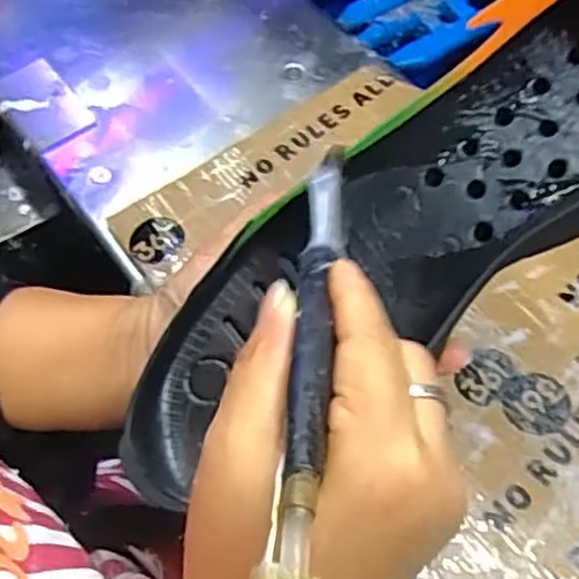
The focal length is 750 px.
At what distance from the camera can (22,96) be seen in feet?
1.797

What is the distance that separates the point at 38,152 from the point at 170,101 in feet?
0.325

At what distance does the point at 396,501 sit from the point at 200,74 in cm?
44.3

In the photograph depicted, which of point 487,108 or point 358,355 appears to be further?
point 487,108

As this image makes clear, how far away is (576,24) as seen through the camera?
28.1 centimetres

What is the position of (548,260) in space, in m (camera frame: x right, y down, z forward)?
(0.149, -0.016, 0.428)

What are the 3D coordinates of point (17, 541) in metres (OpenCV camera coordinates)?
(-0.084, 0.078, 0.231)

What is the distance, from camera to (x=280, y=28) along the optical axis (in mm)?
573

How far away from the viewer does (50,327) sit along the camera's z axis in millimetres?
339

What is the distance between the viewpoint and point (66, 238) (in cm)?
55.4

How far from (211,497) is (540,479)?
0.734 feet

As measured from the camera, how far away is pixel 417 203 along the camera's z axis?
29.5 cm

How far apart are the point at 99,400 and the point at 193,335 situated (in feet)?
0.178

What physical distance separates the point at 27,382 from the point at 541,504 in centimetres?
24.6

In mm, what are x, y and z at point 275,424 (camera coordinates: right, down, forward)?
(-4, 36, 198)

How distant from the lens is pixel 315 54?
552 mm

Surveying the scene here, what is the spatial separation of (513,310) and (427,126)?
155mm

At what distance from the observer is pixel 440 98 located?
0.300 metres

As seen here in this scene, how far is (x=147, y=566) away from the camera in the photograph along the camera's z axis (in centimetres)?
34.9
